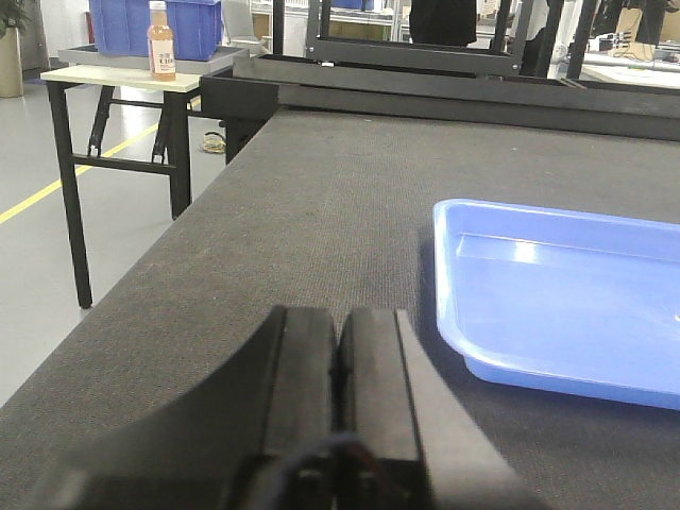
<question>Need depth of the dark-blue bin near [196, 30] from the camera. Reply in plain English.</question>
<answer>The dark-blue bin near [196, 30] has a depth from the camera of 138.5 cm.</answer>
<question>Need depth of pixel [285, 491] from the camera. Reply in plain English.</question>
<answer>Pixel [285, 491] has a depth from the camera of 6.6 cm.</answer>
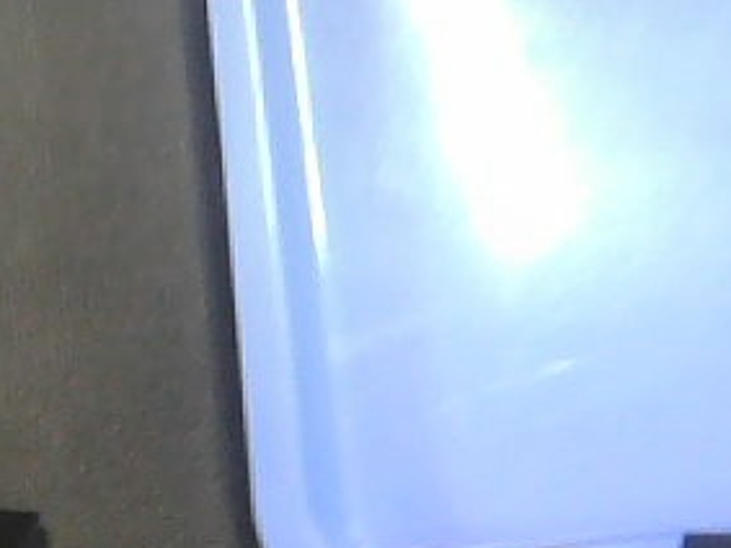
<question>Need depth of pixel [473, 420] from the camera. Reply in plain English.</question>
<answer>Pixel [473, 420] has a depth from the camera of 34.6 cm.</answer>
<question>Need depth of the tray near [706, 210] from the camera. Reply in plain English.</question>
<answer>The tray near [706, 210] has a depth from the camera of 38.2 cm.</answer>
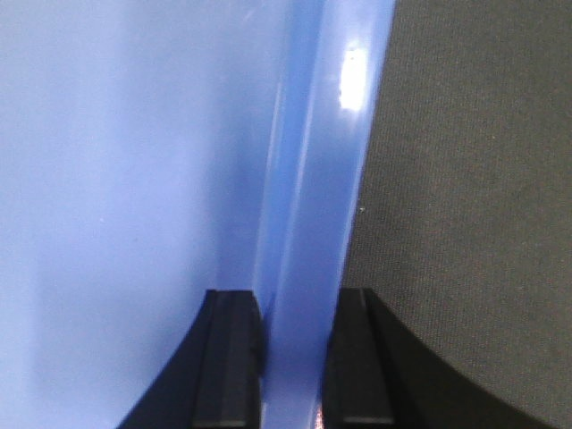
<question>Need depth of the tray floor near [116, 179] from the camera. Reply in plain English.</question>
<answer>The tray floor near [116, 179] has a depth from the camera of 15.0 cm.</answer>
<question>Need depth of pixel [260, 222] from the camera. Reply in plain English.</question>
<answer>Pixel [260, 222] has a depth from the camera of 15.6 cm.</answer>
